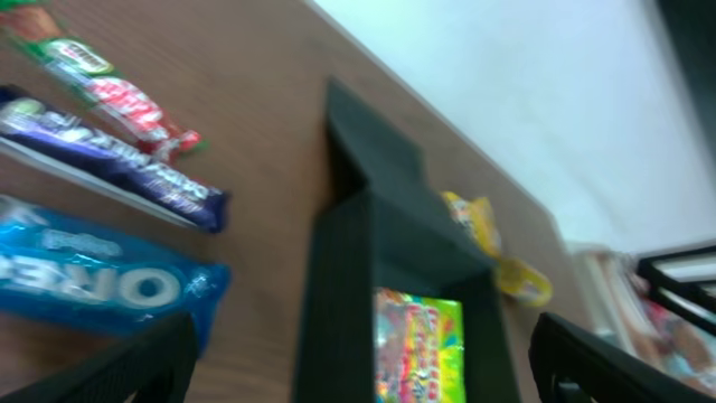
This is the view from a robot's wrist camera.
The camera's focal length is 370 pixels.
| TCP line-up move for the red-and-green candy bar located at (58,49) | Left by 18.4 cm / up by 5.9 cm. |
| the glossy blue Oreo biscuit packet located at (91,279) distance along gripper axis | 6.7 cm. |
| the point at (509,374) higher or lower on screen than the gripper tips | Lower. |
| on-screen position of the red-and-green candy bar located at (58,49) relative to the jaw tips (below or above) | Above. |
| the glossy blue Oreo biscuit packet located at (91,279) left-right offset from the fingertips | Left by 12.8 cm. |
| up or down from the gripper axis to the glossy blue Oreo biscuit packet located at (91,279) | Down. |
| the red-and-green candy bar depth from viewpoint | 22.0 cm. |
